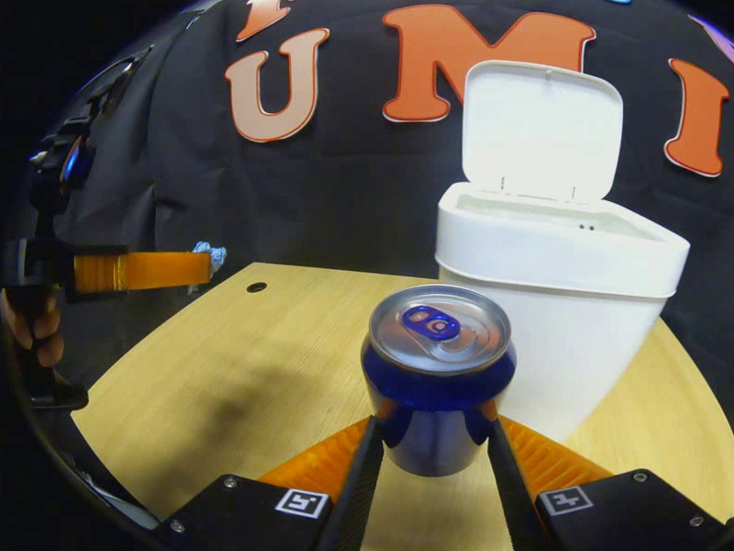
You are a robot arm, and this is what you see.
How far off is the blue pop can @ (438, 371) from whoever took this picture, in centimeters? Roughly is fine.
8cm
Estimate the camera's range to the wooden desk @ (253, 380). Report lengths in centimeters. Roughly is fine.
43cm
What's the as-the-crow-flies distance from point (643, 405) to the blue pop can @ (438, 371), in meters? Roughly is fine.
0.47m
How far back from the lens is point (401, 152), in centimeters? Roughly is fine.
48cm
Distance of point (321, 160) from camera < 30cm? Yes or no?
no
